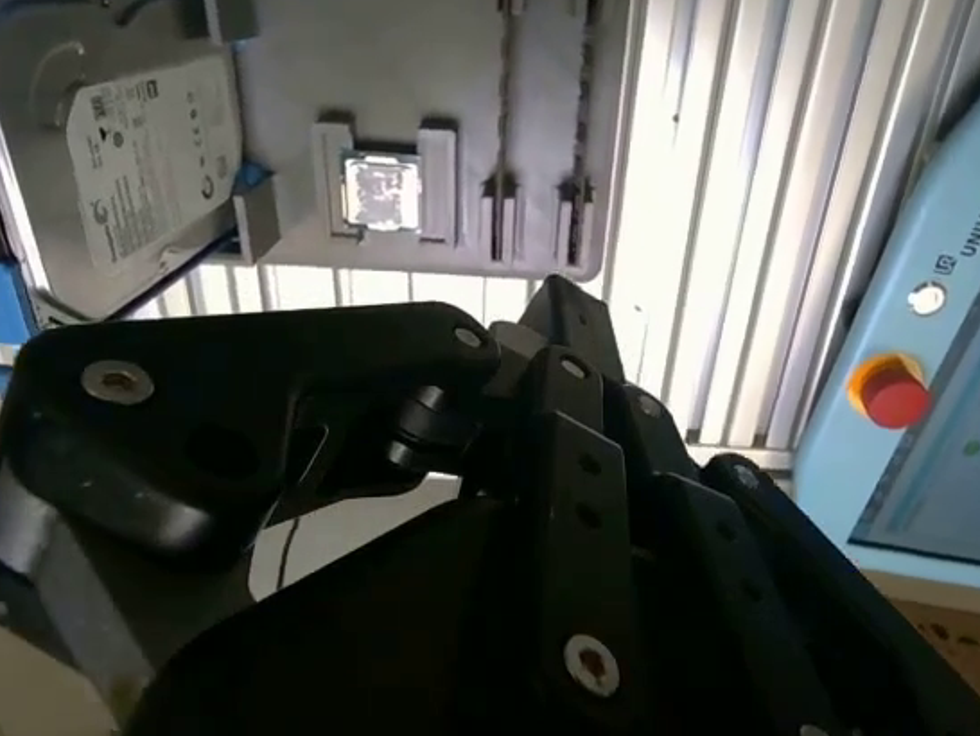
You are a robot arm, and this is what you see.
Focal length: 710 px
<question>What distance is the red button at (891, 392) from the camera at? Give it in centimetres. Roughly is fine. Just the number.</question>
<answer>34</answer>
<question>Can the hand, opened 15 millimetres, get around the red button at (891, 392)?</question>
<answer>no</answer>
